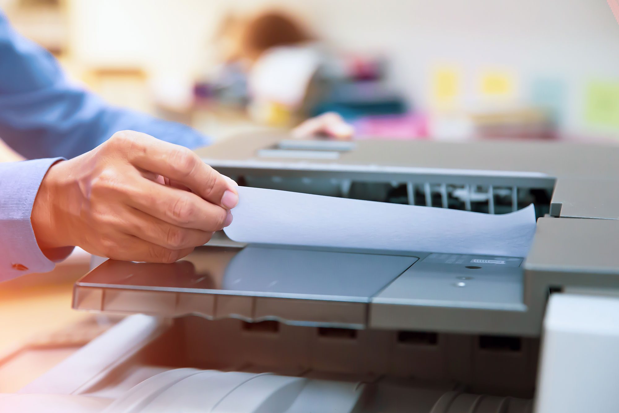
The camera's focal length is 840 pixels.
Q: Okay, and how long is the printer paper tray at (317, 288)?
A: That's around 28.8 cm.
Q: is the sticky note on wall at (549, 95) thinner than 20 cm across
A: Yes.
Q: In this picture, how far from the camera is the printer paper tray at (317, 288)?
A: It's 53.4 cm away.
